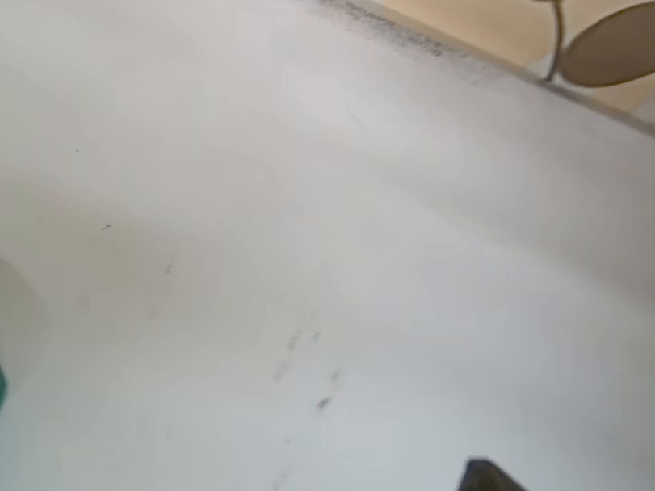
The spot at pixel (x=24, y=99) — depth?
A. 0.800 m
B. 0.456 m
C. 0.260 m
C. 0.260 m
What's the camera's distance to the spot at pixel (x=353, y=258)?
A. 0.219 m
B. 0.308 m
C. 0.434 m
B. 0.308 m
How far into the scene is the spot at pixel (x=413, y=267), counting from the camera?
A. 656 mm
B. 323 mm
B. 323 mm
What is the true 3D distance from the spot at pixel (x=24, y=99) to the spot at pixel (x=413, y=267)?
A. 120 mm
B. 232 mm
B. 232 mm
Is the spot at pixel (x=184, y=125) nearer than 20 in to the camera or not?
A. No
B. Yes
B. Yes
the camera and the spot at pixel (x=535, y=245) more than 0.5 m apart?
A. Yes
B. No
B. No
